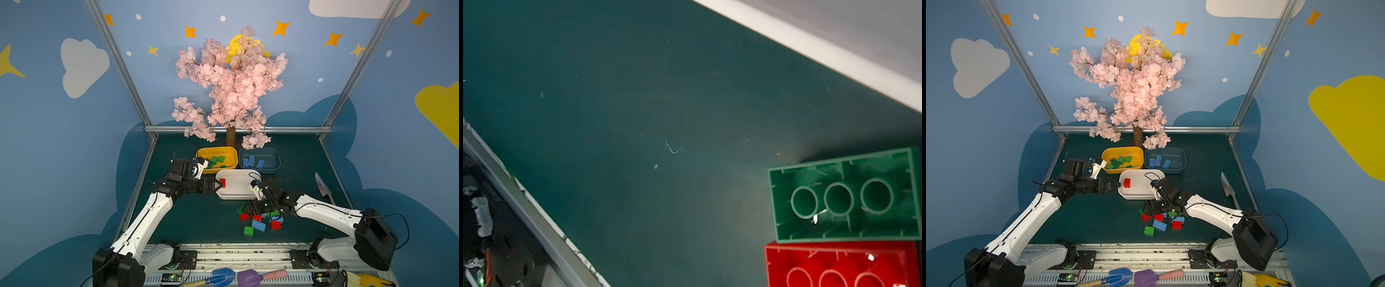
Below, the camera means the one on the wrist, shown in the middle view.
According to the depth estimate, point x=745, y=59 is 19 cm from the camera.
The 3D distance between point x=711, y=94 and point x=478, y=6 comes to 32 cm.
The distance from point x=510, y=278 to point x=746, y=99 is 28 cm.
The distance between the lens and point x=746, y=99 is 19 cm.
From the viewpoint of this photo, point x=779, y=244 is 15 cm away.
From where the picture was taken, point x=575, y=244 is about 31 cm away.
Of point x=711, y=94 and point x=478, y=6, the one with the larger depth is point x=478, y=6.
